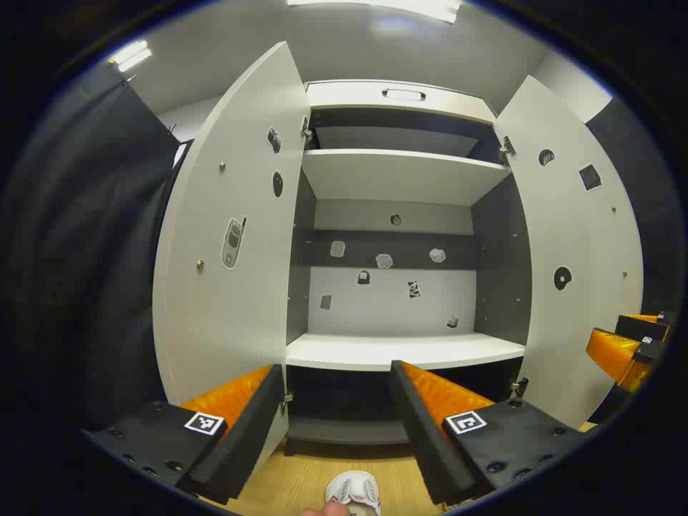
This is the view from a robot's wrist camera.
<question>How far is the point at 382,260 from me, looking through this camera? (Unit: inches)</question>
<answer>25.4 in or so.</answer>
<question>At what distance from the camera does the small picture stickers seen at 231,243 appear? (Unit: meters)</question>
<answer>Close to 0.200 m.</answer>
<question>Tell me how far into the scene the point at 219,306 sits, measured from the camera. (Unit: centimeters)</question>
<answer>The camera is 17.7 cm from the point at 219,306.</answer>
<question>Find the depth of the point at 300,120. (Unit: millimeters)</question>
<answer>Somewhere near 389 mm.</answer>
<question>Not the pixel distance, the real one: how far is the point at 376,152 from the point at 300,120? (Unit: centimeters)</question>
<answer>That's roughly 17.8 cm.</answer>
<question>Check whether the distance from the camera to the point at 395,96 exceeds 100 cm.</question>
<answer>no</answer>
